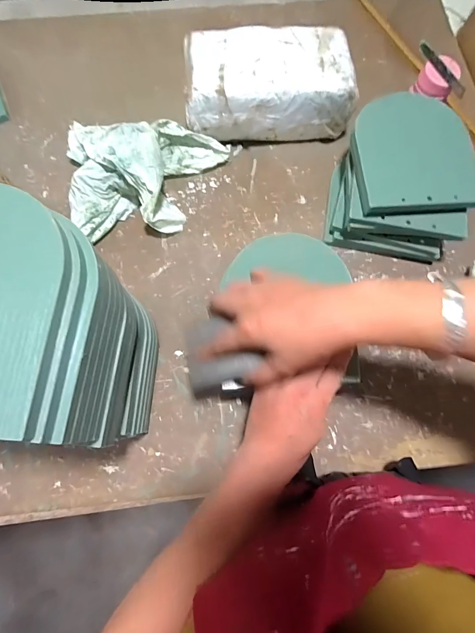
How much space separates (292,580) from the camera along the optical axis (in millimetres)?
195

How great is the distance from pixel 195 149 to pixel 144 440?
17.10 inches

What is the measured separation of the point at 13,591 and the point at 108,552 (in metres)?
0.345

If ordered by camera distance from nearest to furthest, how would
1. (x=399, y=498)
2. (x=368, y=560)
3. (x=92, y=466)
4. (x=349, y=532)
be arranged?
1. (x=368, y=560)
2. (x=349, y=532)
3. (x=399, y=498)
4. (x=92, y=466)

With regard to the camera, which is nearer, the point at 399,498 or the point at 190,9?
the point at 399,498

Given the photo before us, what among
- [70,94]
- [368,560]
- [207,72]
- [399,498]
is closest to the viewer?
[368,560]

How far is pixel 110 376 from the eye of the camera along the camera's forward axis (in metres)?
0.282

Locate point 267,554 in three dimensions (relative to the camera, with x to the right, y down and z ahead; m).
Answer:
(0.020, 0.159, 0.221)

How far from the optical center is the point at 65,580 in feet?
3.941

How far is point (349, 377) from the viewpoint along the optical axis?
1.123ft

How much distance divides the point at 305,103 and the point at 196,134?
0.163 meters

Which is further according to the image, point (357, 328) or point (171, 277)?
point (171, 277)

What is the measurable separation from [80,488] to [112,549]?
3.553 ft

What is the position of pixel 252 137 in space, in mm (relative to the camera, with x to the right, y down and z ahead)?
(23, -281, 516)

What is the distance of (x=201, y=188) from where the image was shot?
51.7 centimetres

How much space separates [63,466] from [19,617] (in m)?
1.286

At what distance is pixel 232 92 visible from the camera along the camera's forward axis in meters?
0.445

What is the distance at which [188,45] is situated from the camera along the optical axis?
463mm

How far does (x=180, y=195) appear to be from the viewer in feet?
1.685

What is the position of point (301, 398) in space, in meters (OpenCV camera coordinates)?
(0.061, 0.078, 0.312)

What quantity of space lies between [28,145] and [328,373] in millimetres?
585

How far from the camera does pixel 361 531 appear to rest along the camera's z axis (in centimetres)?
18.6

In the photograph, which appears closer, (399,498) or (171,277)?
(399,498)
